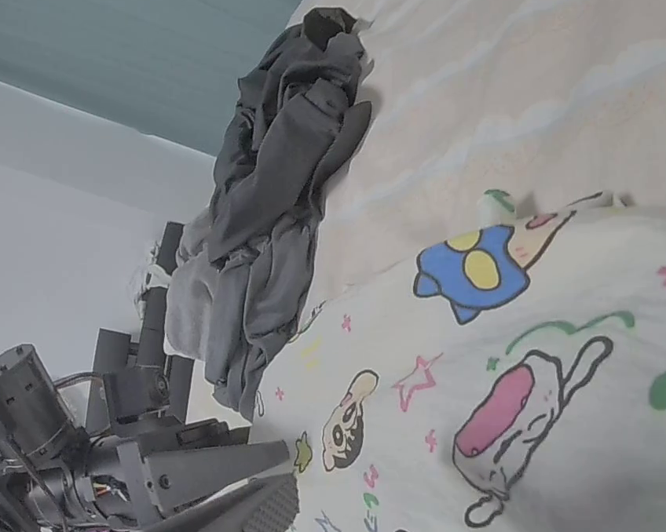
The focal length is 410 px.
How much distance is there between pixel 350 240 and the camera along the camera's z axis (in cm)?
31.6

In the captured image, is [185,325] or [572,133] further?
[185,325]

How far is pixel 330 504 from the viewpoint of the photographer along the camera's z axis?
0.171 metres

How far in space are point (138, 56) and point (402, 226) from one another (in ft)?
6.891

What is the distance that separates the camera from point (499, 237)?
0.405 feet

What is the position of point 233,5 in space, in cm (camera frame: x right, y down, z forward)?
(-46.0, -102.9, 154.9)

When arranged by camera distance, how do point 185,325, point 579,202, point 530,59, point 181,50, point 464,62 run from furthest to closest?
point 181,50
point 185,325
point 464,62
point 530,59
point 579,202

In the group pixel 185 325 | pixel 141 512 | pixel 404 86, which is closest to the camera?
pixel 141 512

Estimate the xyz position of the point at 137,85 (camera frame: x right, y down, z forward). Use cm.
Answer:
(-103.3, -88.9, 200.9)

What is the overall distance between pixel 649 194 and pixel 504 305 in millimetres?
64

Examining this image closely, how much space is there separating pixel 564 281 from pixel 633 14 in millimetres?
135

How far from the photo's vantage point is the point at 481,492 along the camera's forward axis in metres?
0.097

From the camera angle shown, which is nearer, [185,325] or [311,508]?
[311,508]

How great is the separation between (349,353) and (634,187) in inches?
5.52

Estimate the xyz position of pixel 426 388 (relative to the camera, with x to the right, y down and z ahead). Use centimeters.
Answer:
(3.0, 4.2, 13.3)

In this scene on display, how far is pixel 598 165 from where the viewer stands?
5.06 inches

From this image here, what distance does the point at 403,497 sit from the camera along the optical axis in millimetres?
121

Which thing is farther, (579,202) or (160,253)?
(160,253)

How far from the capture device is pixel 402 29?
36.1 cm

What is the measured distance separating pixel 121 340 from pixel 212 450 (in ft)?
7.153

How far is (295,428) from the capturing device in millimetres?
214

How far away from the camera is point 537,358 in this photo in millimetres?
96

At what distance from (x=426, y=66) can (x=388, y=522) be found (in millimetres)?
295
